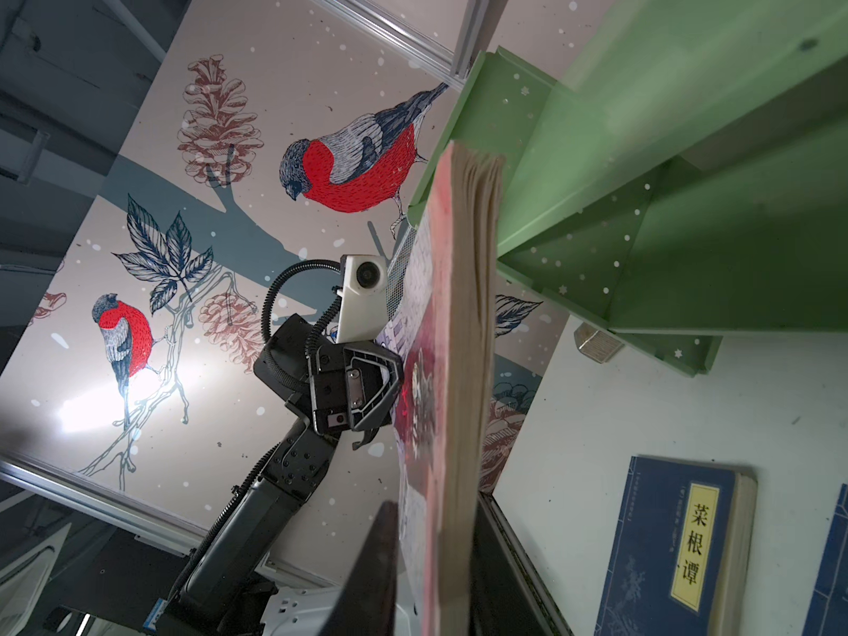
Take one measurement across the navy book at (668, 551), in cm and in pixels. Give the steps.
True size ≈ 12.4 cm
Edges: (613, 544), (746, 563)
Size in pixels = √((746 − 613)² + (563 − 544)²) = 134 px
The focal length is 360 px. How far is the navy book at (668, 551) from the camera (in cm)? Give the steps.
Distance from the camera = focal length × true size ÷ size in pixels = 360 × 12.4 ÷ 134 = 33.3 cm
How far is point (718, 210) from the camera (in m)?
0.286
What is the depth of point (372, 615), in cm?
6.0
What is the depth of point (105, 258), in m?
0.695
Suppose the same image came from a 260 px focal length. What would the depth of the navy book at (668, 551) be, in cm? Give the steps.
Distance from the camera = focal length × true size ÷ size in pixels = 260 × 12.4 ÷ 134 = 24.1 cm
